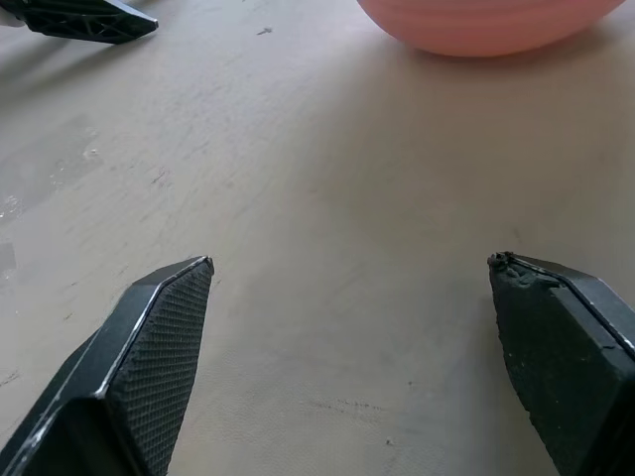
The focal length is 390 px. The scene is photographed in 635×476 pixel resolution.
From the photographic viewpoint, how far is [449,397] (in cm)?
9.2

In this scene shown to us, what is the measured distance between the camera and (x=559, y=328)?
6.8 cm

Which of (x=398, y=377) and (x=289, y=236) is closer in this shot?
(x=398, y=377)

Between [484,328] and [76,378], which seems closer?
[76,378]

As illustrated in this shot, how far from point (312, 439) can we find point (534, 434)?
50 mm

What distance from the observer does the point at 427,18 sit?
0.410 feet

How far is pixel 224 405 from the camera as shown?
0.10 metres

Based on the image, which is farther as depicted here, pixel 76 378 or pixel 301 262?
pixel 301 262

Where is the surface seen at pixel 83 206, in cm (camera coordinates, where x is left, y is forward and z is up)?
(10.3, 17.3, 1.5)

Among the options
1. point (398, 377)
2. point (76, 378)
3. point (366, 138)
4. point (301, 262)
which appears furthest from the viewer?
point (366, 138)

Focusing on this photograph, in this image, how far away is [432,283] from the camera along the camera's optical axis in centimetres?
10.9

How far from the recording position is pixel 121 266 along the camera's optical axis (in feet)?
0.48

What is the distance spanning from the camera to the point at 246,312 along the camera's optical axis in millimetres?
118

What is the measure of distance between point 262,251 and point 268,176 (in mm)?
36

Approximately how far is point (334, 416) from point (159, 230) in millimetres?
98

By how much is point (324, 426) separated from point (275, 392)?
16mm

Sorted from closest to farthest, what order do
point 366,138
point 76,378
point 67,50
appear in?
point 76,378 → point 366,138 → point 67,50

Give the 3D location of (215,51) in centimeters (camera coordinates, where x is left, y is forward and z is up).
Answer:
(5.6, 22.1, 10.8)

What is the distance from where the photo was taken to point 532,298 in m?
0.08

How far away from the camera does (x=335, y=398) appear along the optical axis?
9.9 cm

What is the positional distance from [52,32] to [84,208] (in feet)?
0.52

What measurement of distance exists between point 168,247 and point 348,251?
0.07 m

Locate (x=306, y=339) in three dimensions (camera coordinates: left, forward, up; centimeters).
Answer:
(0.2, 10.9, -2.7)
